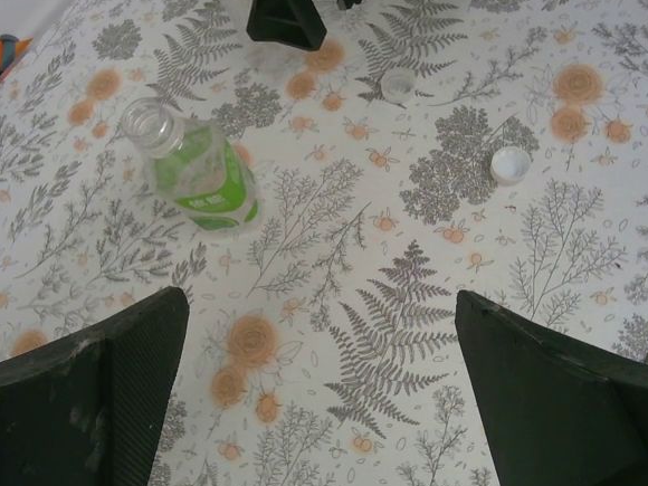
Determine the distance from the point at (152,379) to the uncapped green bottle seen at (191,170). In centimeters, please.
20.6 centimeters.
distance camera the point at (495,234)
In centimeters, please.
36.7 centimeters.
How far apart, point to point, are the table seen at (353,422) and the point at (495,234), in centimeters?
19.3 centimeters.
What is the Euclidean distance between the point at (67,394) and the point at (249,480), in centimeters?
31.1 centimeters.
